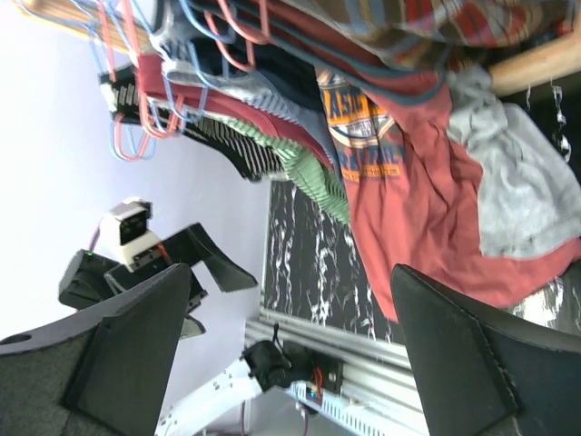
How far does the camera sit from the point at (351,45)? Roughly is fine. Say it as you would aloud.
Thirty-six centimetres

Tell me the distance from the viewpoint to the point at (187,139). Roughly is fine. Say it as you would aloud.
Ninety-four centimetres

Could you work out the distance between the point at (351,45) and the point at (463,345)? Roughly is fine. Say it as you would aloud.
Thirty-five centimetres

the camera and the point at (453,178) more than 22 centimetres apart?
Yes

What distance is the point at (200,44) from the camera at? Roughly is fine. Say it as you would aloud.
Thirty-six centimetres

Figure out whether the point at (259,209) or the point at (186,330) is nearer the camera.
The point at (186,330)

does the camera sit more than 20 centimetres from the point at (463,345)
No

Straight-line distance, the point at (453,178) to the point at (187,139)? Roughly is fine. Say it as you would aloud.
Sixty-nine centimetres

